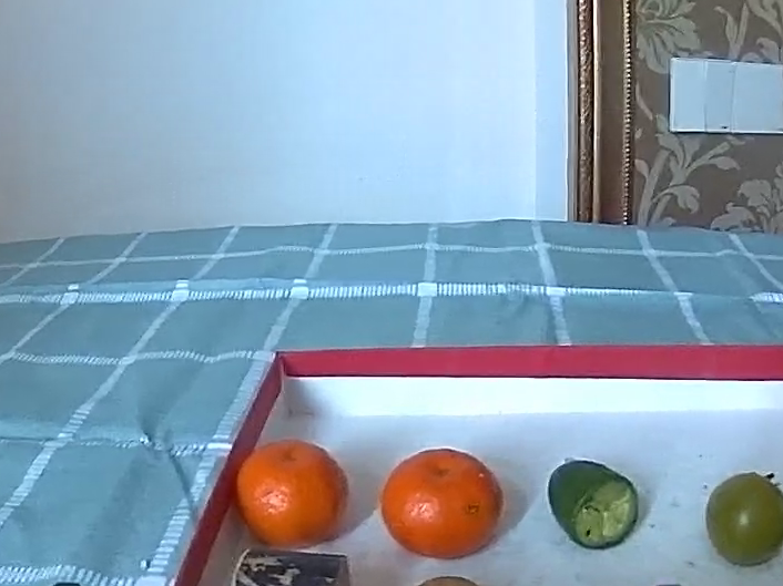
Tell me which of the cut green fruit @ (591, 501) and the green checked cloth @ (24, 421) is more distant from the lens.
The green checked cloth is farther.

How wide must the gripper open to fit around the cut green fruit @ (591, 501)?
Roughly 35 millimeters.

